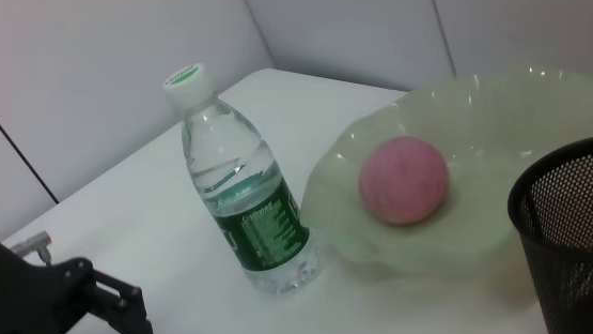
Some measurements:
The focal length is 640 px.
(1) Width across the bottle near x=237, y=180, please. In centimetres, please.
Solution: Approximately 5.7 cm
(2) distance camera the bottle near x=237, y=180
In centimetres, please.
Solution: Approximately 43.5 cm
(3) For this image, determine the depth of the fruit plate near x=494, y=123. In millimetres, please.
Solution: Approximately 509 mm
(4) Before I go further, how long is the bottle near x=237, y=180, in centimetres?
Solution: Approximately 18.2 cm
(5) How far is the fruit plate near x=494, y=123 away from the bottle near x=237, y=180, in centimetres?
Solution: Approximately 21.7 cm
